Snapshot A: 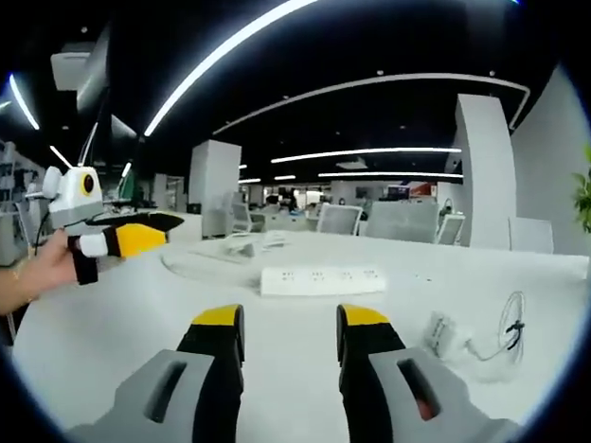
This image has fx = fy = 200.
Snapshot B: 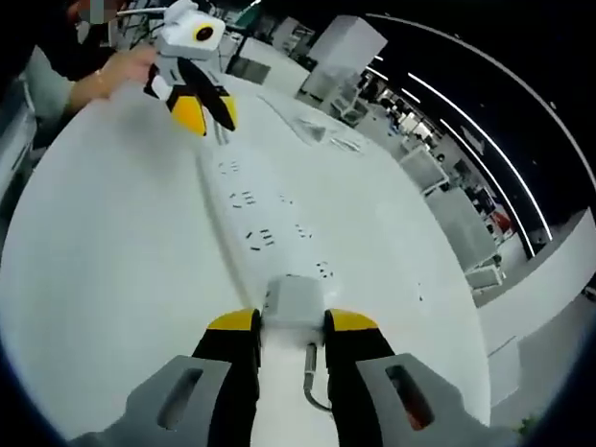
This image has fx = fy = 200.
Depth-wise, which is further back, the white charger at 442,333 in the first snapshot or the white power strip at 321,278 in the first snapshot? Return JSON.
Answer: {"value": "white power strip"}
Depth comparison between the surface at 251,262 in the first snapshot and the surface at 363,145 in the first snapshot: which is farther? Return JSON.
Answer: {"value": "surface at 363,145 in the first snapshot"}
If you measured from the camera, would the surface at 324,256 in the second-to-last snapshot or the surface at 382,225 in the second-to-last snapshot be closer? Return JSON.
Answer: {"value": "surface at 324,256 in the second-to-last snapshot"}
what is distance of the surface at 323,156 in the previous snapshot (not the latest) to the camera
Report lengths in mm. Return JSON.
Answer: {"value_mm": 4596}
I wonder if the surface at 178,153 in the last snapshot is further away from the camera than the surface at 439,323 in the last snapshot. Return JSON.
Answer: {"value": false}
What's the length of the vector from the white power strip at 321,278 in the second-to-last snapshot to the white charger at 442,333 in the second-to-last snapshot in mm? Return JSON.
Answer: {"value_mm": 194}
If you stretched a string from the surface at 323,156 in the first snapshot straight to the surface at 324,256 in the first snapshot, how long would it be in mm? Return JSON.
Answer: {"value_mm": 4390}
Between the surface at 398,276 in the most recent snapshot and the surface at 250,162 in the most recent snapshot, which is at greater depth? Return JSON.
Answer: {"value": "surface at 398,276 in the most recent snapshot"}
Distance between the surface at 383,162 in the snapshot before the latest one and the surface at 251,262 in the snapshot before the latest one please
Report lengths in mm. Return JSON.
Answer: {"value_mm": 4689}
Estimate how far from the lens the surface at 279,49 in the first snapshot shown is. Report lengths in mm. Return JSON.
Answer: {"value_mm": 1796}
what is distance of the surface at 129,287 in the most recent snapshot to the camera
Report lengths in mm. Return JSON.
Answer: {"value_mm": 111}
